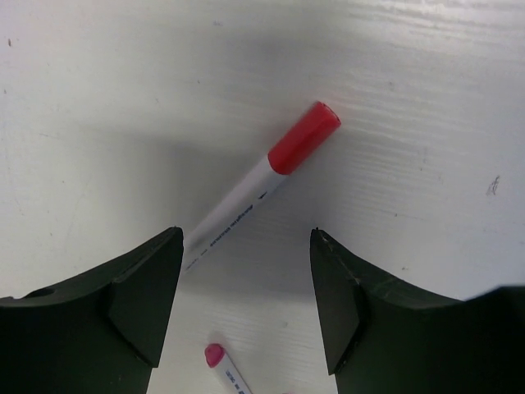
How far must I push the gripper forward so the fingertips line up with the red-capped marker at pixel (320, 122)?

1.7 centimetres or so.

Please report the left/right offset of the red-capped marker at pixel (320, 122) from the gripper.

It's 2.9 centimetres to the right.

